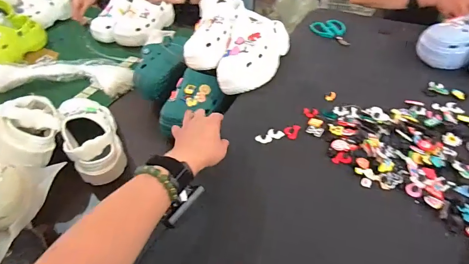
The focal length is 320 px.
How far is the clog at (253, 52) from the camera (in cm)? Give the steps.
Endpoints: (258, 13), (228, 95)
Actual size: about 21.0 cm
Size in pixels = sqrt((258 - 228)^2 + (95 - 13)^2) = 87 px
Depth = focal length * actual size / size in pixels = 320 * 21.0 / 87 = 77.2 cm
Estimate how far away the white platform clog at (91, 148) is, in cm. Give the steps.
Endpoints: (77, 97), (104, 184)
Actual size: about 21.0 cm
Size in pixels = sqrt((104 - 77)^2 + (184 - 97)^2) = 91 px
Depth = focal length * actual size / size in pixels = 320 * 21.0 / 91 = 73.8 cm
